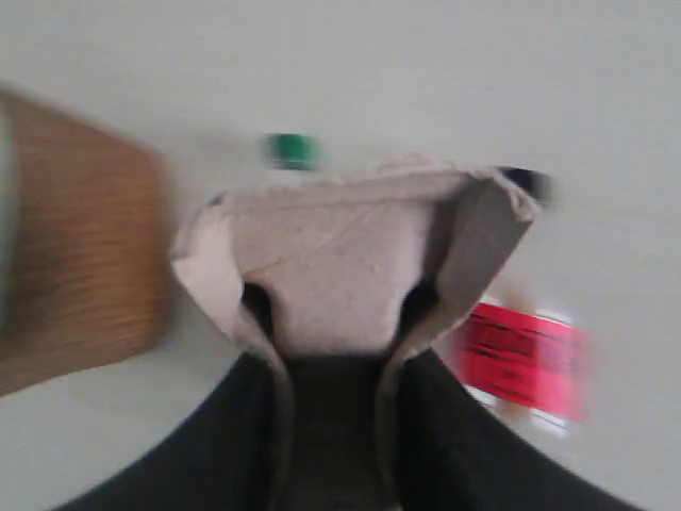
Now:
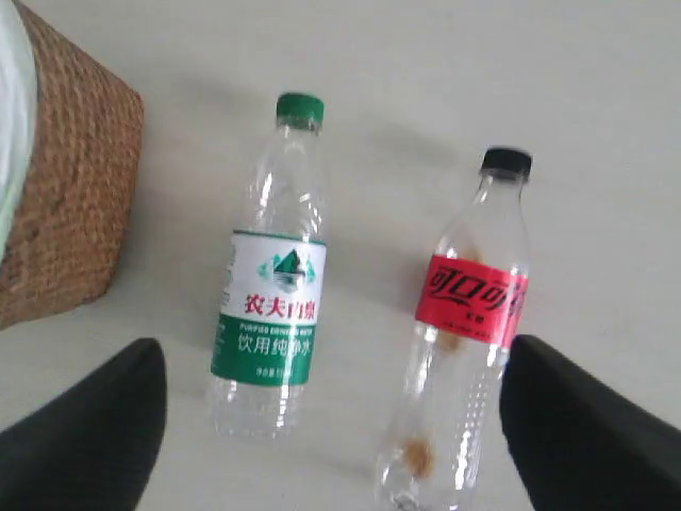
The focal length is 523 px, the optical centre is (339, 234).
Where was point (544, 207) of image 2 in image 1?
[605, 247]
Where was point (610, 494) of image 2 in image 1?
on the gripper
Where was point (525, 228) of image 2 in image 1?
[582, 272]
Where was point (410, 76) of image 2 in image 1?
[445, 118]
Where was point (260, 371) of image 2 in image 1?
hidden
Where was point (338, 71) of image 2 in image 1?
[372, 122]
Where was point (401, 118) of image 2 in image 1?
[437, 162]
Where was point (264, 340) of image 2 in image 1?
hidden
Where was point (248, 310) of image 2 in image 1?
hidden
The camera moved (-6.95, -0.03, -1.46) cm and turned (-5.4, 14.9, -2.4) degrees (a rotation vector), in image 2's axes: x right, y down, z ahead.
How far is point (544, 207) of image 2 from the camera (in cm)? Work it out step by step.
Same point in image 1: (605, 247)
Lens distortion: small
With the camera's turn undone = (605, 247) rotated by (5.4, -14.9, 2.4) degrees = (451, 206)
Shift in x = 451 - 544 = -93 px
Pixels from centre = 451 - 339 = 112 px
Depth = (focal length * move right - pixels from centre * move ahead) / shift = (523 * (-6.95) - 112 * (-1.46)) / (-93) = (-3634.85 - (-163.52)) / (-93) = -3471.33 / (-93) = 37.3 cm
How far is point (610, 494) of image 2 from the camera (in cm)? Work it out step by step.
Same point in image 1: it moves with the camera, so can't triangulate
Depth: about 7.9 cm
